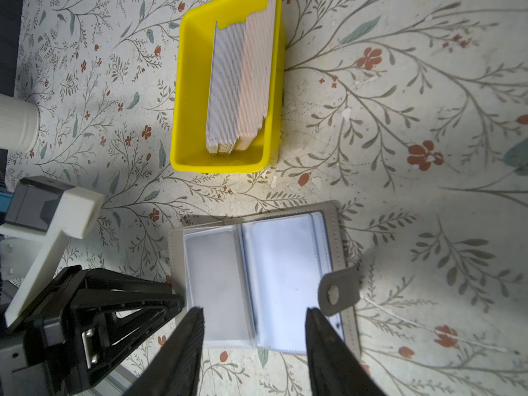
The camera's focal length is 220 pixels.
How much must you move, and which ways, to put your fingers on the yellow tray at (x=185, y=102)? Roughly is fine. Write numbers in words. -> Six centimetres to the left, seven centimetres up and fifteen centimetres forward.
